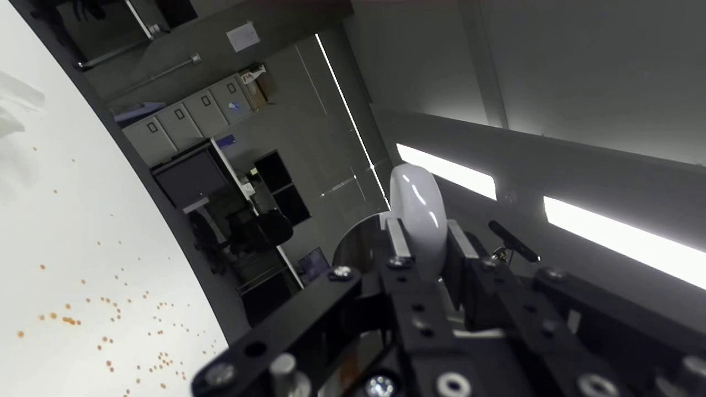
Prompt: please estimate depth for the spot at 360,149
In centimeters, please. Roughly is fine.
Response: 531 cm

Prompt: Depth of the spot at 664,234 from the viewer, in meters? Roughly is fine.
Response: 1.86 m

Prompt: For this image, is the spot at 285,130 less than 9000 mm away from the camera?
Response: yes

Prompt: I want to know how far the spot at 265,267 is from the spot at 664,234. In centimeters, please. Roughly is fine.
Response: 415 cm

